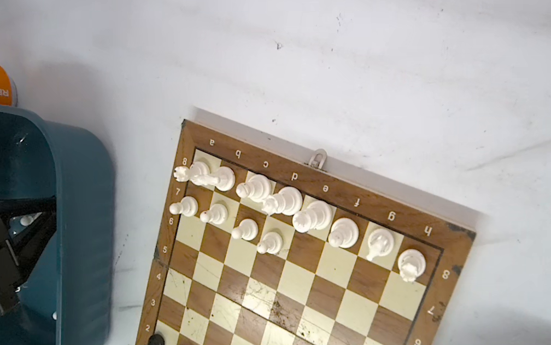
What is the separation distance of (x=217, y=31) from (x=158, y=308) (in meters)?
0.232

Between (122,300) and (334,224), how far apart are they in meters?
0.244

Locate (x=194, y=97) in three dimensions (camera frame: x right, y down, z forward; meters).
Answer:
(-0.068, -0.058, 0.332)

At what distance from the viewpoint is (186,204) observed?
1.018ft

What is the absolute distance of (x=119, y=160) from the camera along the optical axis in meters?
0.371

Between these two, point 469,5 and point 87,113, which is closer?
point 469,5

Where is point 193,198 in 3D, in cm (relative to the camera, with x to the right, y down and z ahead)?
(-6.7, 2.1, 31.3)

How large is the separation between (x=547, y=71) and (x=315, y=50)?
155 millimetres

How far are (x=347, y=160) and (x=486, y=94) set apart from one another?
3.95 inches

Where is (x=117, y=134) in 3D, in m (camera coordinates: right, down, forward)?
(-0.148, -0.031, 0.371)

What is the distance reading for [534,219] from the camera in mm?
223

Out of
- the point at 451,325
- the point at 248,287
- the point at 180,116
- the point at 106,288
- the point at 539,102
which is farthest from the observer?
the point at 106,288

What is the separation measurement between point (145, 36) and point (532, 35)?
0.995ft

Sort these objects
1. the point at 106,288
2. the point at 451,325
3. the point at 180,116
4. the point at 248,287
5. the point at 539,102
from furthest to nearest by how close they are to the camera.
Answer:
the point at 106,288 → the point at 180,116 → the point at 248,287 → the point at 451,325 → the point at 539,102

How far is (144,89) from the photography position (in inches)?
13.99

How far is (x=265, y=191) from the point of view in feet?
0.926

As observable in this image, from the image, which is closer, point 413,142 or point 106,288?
point 413,142

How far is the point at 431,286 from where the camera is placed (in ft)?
0.774

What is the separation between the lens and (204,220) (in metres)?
0.286

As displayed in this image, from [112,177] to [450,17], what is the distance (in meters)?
0.314

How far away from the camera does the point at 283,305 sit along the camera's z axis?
283mm

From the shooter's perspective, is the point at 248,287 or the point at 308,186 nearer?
the point at 308,186

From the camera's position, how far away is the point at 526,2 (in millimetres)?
227
